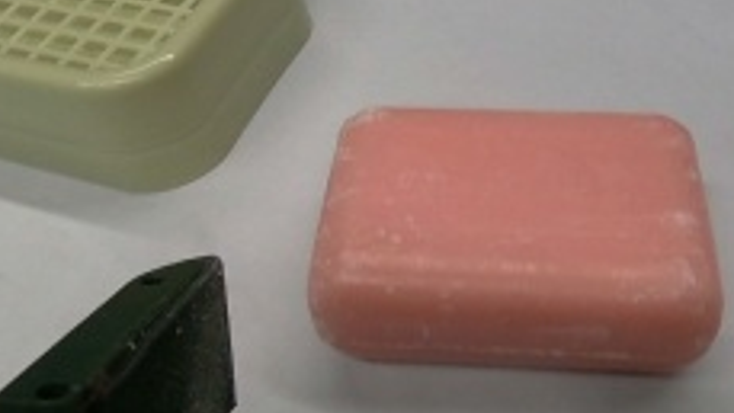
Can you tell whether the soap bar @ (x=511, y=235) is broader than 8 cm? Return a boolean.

false

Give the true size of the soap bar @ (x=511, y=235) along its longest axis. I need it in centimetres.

7.4 cm

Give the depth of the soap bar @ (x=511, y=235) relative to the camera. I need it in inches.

5.0 in

